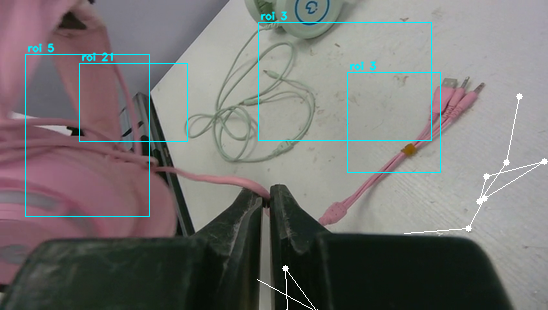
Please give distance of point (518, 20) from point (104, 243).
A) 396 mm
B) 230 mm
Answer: A
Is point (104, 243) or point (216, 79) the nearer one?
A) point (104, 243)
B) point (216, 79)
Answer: A
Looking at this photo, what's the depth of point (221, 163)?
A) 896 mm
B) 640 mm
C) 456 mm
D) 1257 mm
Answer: C
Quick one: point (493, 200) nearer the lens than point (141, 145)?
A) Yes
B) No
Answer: A
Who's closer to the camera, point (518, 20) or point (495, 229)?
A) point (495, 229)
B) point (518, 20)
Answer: A
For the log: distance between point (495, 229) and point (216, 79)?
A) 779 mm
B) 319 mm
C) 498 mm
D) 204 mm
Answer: C
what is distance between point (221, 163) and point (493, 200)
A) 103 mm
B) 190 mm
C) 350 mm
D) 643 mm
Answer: C
